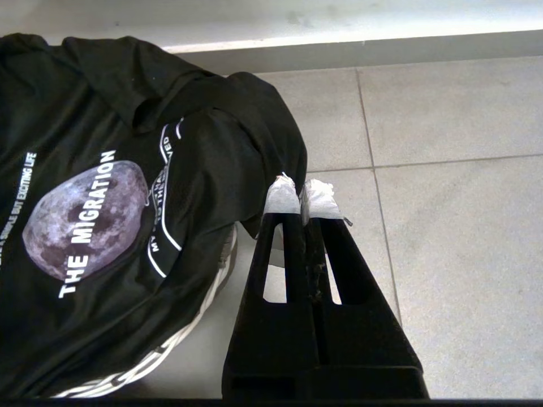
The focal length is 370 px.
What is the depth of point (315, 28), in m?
0.67
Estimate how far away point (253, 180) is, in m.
0.26
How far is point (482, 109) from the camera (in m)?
0.72
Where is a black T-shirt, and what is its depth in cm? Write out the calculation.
Position in the image: (74, 186)
Endpoints: (105, 40), (105, 374)
Size in the image = 374 - 40 = 334 px
Physical size ≈ 31.2 cm
Distance = focal length * physical size / size in the image = 370 * 31.2 / 334 = 34.6 cm
